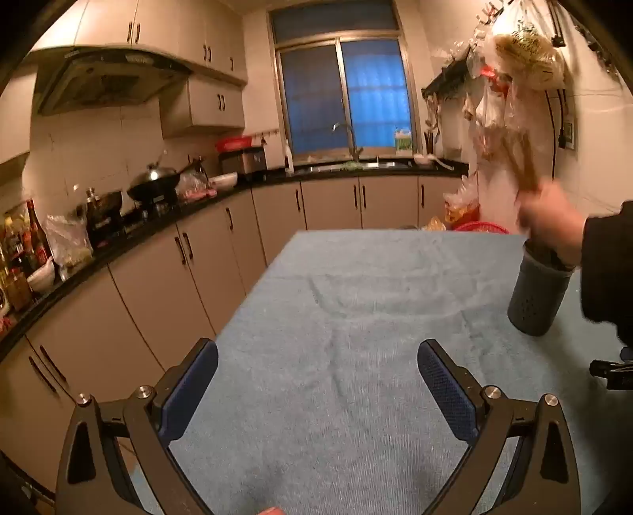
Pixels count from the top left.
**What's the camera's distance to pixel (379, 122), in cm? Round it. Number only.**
173

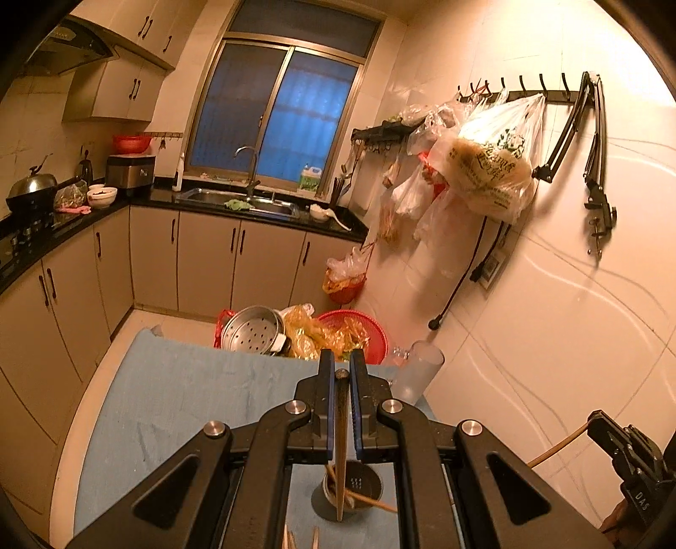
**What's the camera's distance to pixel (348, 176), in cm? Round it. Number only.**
162

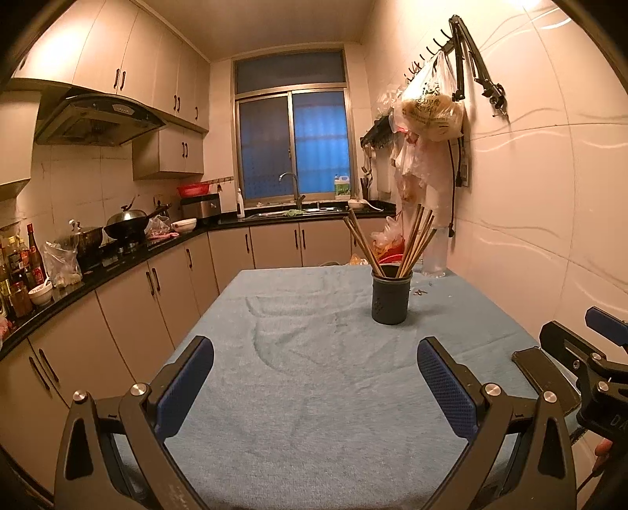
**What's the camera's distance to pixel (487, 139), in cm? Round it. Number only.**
52

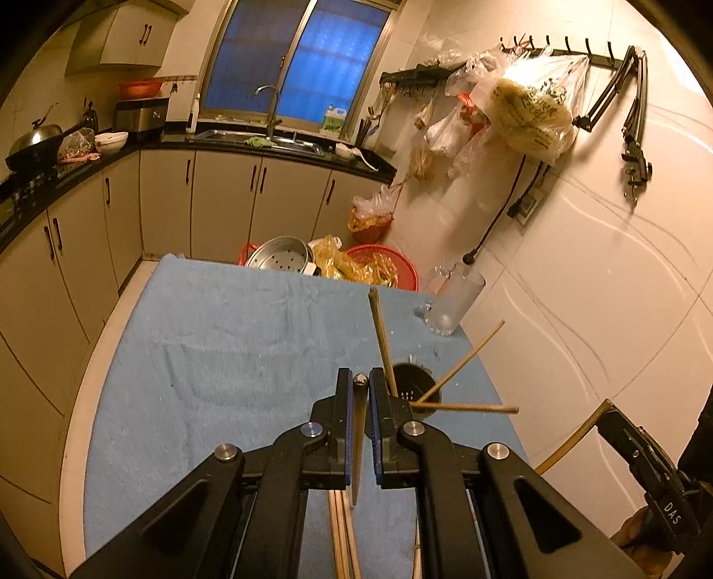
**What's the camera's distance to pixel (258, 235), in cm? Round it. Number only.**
148

